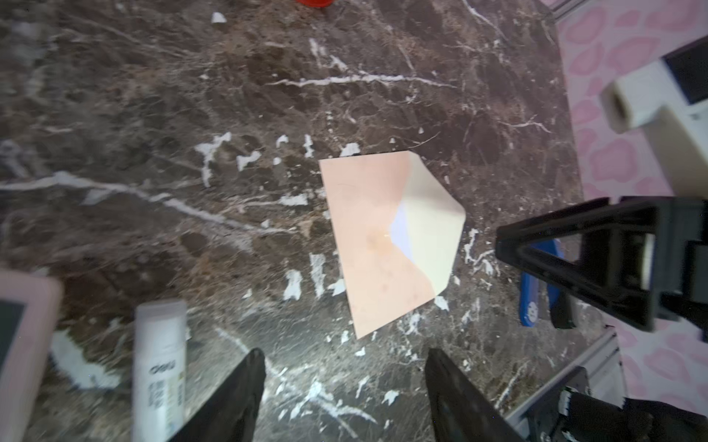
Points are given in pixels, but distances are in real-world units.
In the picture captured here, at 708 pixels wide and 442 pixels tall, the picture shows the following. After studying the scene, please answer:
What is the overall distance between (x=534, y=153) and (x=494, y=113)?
13.1 cm

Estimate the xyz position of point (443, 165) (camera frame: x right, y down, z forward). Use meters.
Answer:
(0.129, -0.067, 0.323)

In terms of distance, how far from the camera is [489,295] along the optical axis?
34.1cm

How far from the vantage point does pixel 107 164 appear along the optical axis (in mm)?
156

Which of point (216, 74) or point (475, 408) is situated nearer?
point (475, 408)

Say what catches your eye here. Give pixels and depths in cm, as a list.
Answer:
- letter [402, 229]: 26.7 cm

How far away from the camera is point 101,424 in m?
0.142

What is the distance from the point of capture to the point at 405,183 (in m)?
0.275

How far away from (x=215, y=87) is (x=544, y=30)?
72.6 cm

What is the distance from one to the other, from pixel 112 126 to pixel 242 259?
0.115m

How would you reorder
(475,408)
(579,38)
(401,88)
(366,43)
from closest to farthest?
(475,408), (366,43), (401,88), (579,38)

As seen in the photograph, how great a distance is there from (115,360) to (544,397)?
51.7 centimetres

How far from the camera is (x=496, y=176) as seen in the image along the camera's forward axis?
38.3cm

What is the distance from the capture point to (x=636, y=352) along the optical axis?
21.31 inches

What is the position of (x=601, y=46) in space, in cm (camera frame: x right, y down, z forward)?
(59.3, -37.5, 57.0)

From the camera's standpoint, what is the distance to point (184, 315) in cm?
15.5

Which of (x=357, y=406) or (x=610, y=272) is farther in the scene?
(x=357, y=406)

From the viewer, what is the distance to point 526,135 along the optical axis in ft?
1.478
